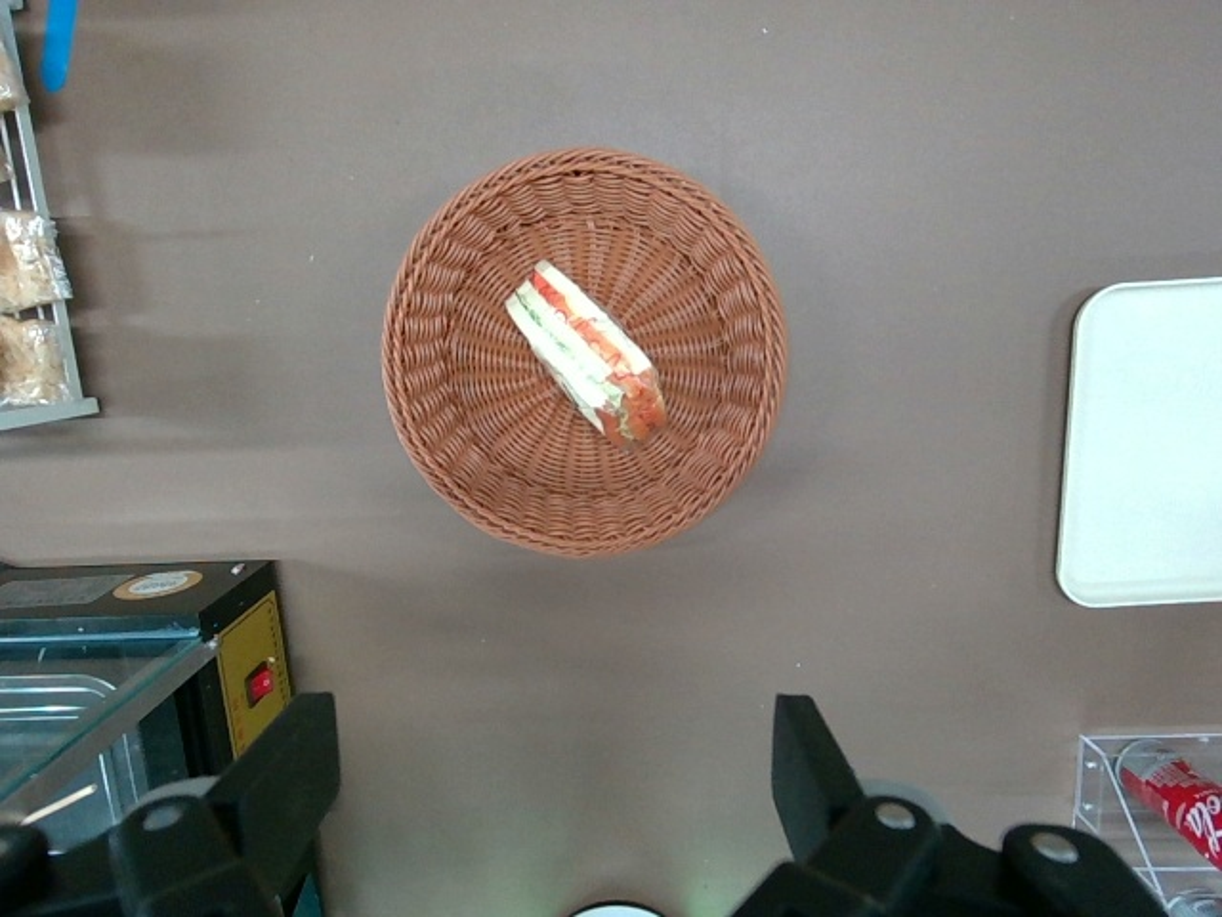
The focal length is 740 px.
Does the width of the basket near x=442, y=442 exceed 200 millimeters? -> Yes
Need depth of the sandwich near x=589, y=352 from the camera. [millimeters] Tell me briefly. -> From the viewpoint of this photo, the sandwich near x=589, y=352 is 479 millimeters away.
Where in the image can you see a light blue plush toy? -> I can't see the light blue plush toy here.
